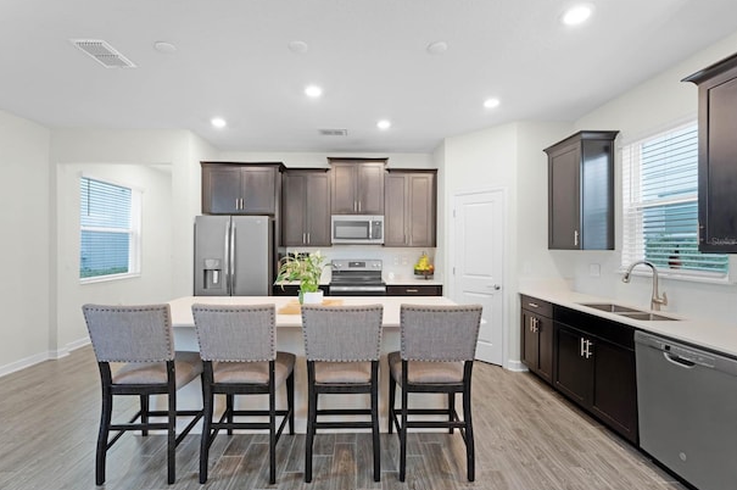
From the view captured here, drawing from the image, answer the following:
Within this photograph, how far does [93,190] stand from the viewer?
522 centimetres

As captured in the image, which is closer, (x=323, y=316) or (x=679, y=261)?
(x=323, y=316)

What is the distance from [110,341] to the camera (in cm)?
216

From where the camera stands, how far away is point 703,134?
2225 millimetres

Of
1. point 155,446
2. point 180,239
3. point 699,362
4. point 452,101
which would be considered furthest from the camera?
point 180,239

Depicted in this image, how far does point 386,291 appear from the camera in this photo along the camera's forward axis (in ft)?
16.4

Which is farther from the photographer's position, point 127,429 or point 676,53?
point 676,53

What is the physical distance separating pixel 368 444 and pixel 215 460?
3.47 ft

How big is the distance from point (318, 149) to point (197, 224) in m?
2.03

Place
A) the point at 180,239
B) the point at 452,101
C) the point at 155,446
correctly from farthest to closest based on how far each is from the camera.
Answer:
1. the point at 180,239
2. the point at 452,101
3. the point at 155,446

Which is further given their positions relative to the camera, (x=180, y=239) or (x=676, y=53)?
(x=180, y=239)

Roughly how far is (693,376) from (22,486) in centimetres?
397

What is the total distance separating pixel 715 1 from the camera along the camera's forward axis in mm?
2159

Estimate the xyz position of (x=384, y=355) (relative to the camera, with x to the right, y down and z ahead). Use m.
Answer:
(0.12, 0.85, 2.82)

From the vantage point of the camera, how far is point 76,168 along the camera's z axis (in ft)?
15.8

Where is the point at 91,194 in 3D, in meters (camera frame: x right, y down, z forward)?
(-4.00, -0.73, 5.20)

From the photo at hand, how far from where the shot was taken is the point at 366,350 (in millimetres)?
2192

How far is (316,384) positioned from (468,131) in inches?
143

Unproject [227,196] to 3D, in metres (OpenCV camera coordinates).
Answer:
(-1.92, -0.66, 4.90)

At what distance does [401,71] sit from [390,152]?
8.55ft

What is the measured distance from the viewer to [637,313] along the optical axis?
120 inches

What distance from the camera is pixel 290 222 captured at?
5.24 meters

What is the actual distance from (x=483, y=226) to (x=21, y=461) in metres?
4.61
